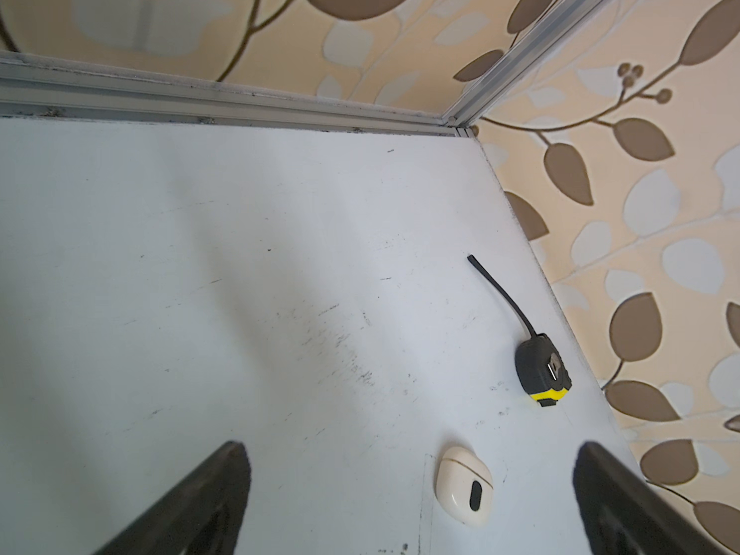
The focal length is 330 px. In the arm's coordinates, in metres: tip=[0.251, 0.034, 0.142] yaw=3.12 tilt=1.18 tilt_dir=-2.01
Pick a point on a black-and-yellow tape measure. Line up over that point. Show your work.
Black-and-yellow tape measure: pixel (544, 371)
Going straight down, the gripper lands at: (237, 471)
Gap right in the picture ~ 0.302 m
Gap up in the picture ~ 0.098 m
Picture right, in the arm's axes = (cos(yaw), sin(yaw)) = (cos(3.12), sin(3.12)) = (-1.000, 0.022)
Picture up, in the arm's axes = (-sin(yaw), cos(yaw)) = (-0.022, -1.000)
Move = gap right * picture right + gap up * picture up = 0.302 * (-1.000, 0.022) + 0.098 * (-0.022, -1.000) = (-0.304, -0.091) m
Goal = tip + move = (0.251, 0.034) + (-0.304, -0.091) = (-0.053, -0.057) m
Length of the move = sqrt((-0.304)**2 + (-0.091)**2) = 0.317 m
Already lined up (within 0.02 m)? 0.317 >= 0.02, so no
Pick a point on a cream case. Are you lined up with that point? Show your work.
Cream case: pixel (465, 485)
Going straight down, the gripper lands at: (237, 471)
Gap right in the picture ~ 0.167 m
Gap up in the picture ~ -0.007 m
Picture right, in the arm's axes = (cos(yaw), sin(yaw)) = (cos(3.12), sin(3.12)) = (-1.000, 0.022)
Picture up, in the arm's axes = (-sin(yaw), cos(yaw)) = (-0.022, -1.000)
Move = gap right * picture right + gap up * picture up = 0.167 * (-1.000, 0.022) + (-0.007) * (-0.022, -1.000) = (-0.167, 0.011) m
Goal = tip + move = (0.251, 0.034) + (-0.167, 0.011) = (0.084, 0.045) m
Length of the move = sqrt((-0.167)**2 + 0.011**2) = 0.167 m
Lined up (within 0.02 m)? 0.167 >= 0.02, so no
